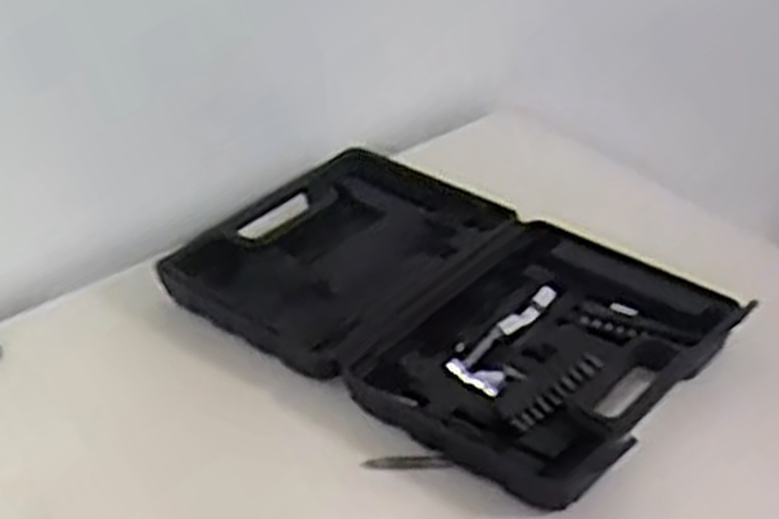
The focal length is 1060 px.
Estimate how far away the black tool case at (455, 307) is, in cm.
70.8
